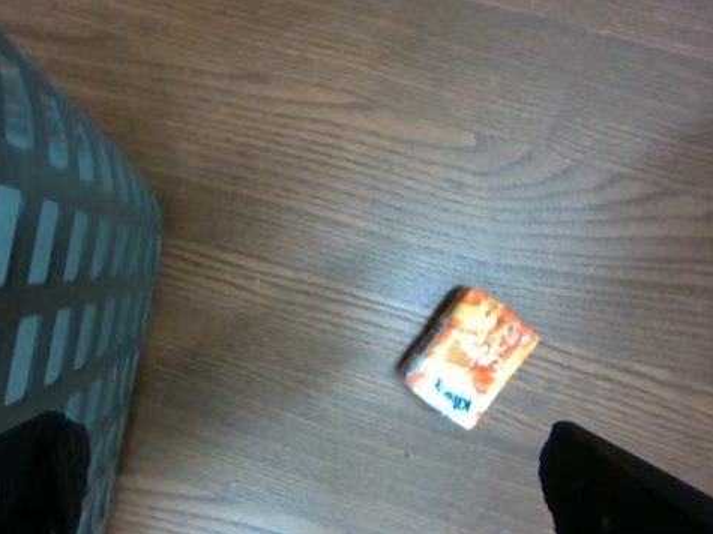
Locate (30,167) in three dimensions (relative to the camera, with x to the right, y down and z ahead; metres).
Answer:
(-0.089, -0.027, 0.124)

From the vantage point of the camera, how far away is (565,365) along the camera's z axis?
0.342 m

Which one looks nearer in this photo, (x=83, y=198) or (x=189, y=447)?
(x=83, y=198)

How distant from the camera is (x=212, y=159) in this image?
1.072ft

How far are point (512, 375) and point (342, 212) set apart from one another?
0.159 m

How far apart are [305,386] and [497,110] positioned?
0.751ft

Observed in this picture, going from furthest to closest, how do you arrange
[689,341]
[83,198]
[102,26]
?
[689,341], [102,26], [83,198]

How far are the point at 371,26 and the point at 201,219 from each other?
17.6 centimetres

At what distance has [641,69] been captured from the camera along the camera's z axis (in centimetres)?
34.9

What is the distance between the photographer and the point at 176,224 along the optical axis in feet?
1.066

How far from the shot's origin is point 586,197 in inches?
13.58

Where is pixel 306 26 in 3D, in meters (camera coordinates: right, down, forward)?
(-0.035, -0.165, 0.332)

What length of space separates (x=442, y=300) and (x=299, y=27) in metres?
0.211

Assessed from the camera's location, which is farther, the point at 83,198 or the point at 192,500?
the point at 192,500

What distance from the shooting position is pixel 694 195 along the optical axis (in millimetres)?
350

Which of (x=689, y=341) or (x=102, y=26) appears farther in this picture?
(x=689, y=341)

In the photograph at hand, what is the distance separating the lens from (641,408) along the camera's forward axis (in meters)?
0.346

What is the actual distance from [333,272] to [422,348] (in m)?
0.077

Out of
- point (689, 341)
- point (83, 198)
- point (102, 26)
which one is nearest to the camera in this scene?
point (83, 198)

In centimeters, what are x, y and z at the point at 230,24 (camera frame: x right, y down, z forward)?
(-8.7, -16.7, 32.8)

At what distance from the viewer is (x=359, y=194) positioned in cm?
33.4

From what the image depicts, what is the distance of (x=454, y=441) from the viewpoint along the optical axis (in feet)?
1.103

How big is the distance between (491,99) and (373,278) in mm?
146
